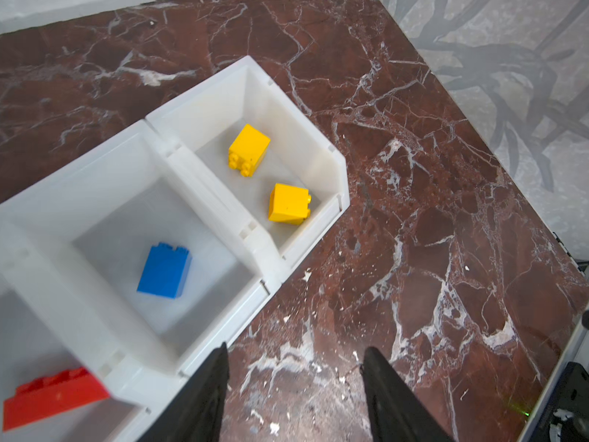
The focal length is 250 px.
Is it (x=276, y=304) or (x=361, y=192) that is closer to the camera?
(x=276, y=304)

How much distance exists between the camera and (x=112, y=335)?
0.17 metres

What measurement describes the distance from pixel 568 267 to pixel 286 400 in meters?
0.50

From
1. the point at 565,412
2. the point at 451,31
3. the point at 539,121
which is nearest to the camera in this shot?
the point at 565,412

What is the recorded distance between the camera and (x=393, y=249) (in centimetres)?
33.3

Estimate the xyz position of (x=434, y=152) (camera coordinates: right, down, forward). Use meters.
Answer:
(0.227, -0.103, 0.400)

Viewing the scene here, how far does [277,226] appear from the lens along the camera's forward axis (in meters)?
0.29

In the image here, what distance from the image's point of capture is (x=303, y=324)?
0.28m

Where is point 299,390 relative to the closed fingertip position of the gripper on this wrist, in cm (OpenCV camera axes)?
(0.6, 11.4, 16.6)

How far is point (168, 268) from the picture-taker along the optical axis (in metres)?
0.22

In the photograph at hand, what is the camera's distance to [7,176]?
0.24m

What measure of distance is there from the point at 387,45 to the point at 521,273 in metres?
0.41

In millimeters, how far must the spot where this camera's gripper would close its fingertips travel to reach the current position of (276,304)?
186

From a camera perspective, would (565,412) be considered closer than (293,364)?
No

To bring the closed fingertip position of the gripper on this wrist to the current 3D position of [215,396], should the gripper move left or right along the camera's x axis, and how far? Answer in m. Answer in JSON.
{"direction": "left", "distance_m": 0.025}

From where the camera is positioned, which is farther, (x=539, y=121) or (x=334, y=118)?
(x=539, y=121)

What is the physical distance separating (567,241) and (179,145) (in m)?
0.69

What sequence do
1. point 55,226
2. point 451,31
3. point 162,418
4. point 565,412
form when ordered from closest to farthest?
1. point 162,418
2. point 55,226
3. point 565,412
4. point 451,31

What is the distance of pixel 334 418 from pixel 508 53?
583 millimetres

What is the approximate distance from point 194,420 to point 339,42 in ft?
1.57

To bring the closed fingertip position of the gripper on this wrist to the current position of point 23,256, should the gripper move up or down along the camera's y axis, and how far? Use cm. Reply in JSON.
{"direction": "up", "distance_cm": 2.9}

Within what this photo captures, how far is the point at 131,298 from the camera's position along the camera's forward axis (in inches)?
9.37

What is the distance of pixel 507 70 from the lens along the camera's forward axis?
42.8cm

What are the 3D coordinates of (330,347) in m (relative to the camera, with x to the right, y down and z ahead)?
(0.040, 0.133, 0.279)

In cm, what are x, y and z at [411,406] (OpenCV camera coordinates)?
(3.1, 4.5, 6.5)

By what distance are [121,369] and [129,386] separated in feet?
0.04

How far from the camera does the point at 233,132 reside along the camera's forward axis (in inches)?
12.26
